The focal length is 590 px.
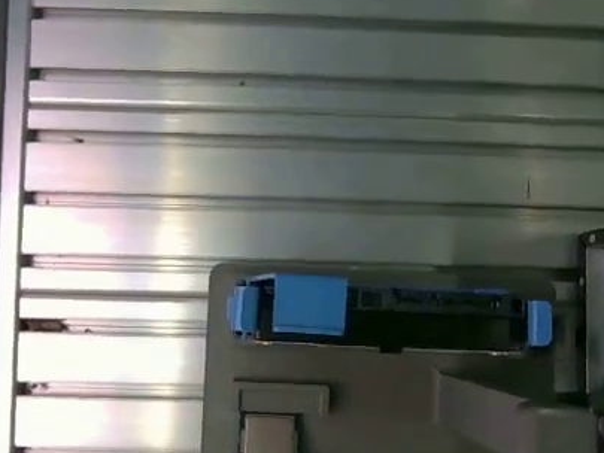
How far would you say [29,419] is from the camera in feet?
1.142

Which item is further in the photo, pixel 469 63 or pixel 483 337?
pixel 469 63

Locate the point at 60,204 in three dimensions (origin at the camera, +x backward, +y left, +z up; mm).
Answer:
(-370, 154, 14)

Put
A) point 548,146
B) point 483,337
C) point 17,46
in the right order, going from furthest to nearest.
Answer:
point 548,146 → point 17,46 → point 483,337

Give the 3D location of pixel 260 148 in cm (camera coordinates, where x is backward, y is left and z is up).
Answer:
(-38.5, 2.7, 5.0)

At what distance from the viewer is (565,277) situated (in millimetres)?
389

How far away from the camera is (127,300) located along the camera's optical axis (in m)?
0.364

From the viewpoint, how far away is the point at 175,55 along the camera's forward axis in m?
0.389

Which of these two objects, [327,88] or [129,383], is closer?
[129,383]

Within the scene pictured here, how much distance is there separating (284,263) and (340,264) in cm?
3.6

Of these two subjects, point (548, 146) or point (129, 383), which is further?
point (548, 146)

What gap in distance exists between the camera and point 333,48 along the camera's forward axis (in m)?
0.398

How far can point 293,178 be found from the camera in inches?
15.10

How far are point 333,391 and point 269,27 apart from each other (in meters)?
0.236

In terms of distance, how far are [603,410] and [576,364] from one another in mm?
36

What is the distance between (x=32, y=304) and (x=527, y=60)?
0.357 m

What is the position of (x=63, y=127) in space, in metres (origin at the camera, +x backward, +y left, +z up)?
(-0.376, 0.153, 0.063)

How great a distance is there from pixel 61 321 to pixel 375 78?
0.834 ft

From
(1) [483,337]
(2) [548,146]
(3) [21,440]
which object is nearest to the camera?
(1) [483,337]

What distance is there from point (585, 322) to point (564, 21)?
7.81 inches

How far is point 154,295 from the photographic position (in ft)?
1.202

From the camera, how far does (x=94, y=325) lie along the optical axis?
361 mm

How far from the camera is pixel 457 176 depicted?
39.2 centimetres
